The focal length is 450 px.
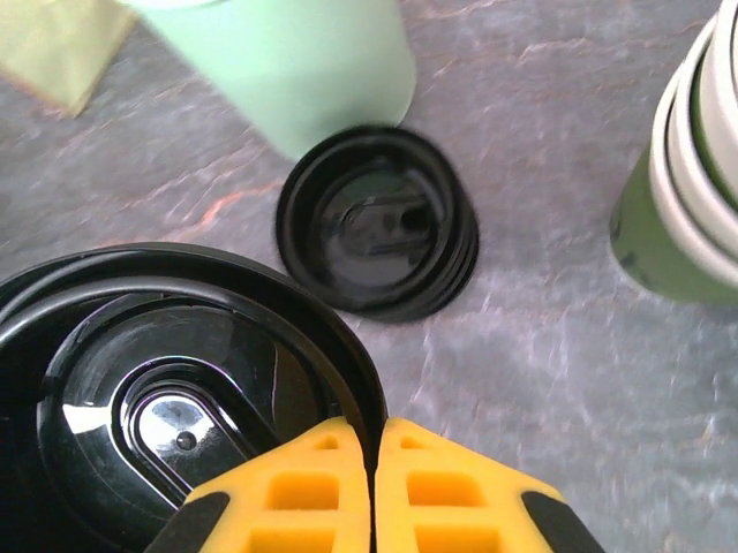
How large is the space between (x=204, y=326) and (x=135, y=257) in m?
0.024

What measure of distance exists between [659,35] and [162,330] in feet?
0.946

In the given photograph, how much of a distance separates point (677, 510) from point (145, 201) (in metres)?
0.350

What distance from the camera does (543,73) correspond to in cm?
25.6

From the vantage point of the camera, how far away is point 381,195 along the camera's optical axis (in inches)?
8.70

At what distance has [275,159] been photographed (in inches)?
11.34

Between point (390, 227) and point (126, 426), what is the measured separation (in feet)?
0.467

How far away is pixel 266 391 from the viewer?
0.102 metres

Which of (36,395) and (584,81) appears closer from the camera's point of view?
(36,395)

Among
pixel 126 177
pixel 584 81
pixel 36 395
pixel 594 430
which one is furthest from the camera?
pixel 126 177

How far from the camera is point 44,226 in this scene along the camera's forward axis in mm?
324

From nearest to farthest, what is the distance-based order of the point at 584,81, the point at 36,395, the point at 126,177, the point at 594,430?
the point at 36,395
the point at 594,430
the point at 584,81
the point at 126,177

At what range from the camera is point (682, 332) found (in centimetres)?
21.7

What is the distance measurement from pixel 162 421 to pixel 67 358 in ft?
0.078

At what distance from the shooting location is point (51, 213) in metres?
0.325

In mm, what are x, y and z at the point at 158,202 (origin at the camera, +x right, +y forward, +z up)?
(-146, 303, 48)

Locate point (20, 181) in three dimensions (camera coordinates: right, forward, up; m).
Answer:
(-0.267, 0.337, 0.069)

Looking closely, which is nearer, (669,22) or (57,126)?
(669,22)

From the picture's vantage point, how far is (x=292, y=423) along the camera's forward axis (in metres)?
0.104

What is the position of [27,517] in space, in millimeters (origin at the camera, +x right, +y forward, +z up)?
(-76, 98, -54)

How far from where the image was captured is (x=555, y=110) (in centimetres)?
25.1

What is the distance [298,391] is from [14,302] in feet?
0.181

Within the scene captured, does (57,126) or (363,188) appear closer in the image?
(363,188)
